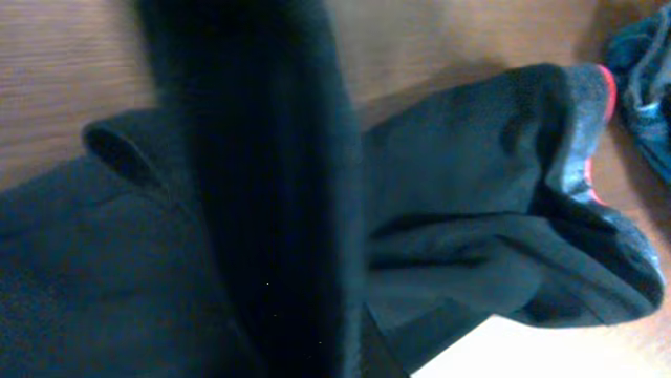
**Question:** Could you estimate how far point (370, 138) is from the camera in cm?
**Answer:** 23.1 cm

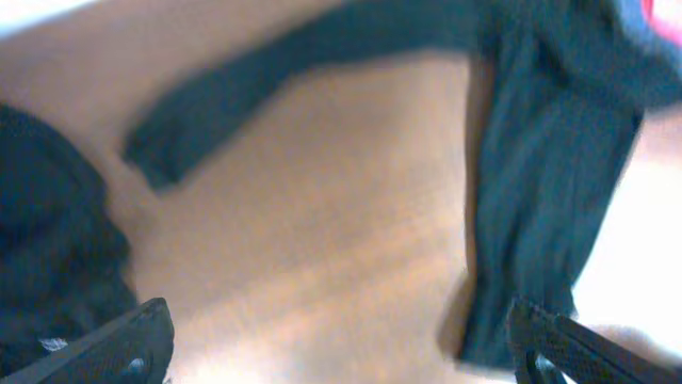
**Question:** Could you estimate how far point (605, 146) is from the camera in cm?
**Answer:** 44.1 cm

